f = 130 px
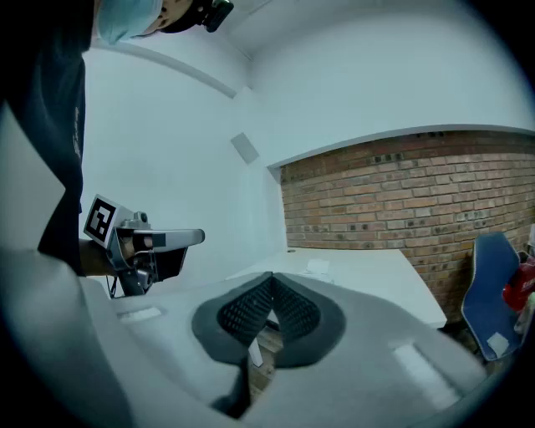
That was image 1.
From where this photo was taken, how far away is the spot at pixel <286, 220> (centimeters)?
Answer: 103.9 cm
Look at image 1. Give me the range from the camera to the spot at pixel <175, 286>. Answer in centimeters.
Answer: 48.7 cm
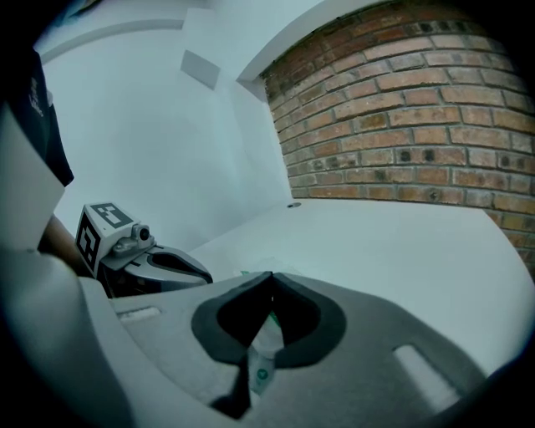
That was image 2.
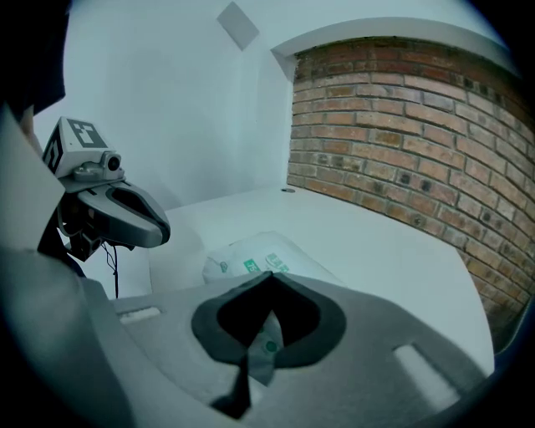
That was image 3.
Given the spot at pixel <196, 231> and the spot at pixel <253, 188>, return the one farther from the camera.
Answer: The spot at pixel <253, 188>
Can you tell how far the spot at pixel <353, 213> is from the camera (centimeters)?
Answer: 38.5 cm
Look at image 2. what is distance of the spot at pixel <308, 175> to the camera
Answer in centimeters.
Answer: 56.3 cm
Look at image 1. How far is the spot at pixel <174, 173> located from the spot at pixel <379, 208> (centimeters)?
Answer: 120.3 cm
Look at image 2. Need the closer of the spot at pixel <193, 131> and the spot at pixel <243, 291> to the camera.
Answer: The spot at pixel <243, 291>
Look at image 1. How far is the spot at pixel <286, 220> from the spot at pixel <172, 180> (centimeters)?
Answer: 84.2 cm
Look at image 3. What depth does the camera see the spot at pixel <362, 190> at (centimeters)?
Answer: 41.9 cm
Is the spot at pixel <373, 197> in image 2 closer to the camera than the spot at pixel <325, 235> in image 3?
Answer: Nope
